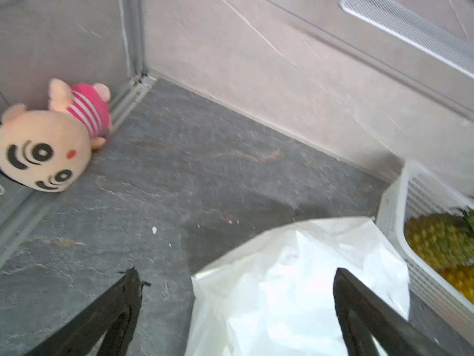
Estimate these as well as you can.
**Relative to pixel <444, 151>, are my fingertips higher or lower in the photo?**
Lower.

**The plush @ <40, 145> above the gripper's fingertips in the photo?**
Yes.

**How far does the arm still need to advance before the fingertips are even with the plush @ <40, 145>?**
18.2 centimeters.

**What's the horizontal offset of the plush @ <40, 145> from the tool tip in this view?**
Left: 25.8 centimeters.

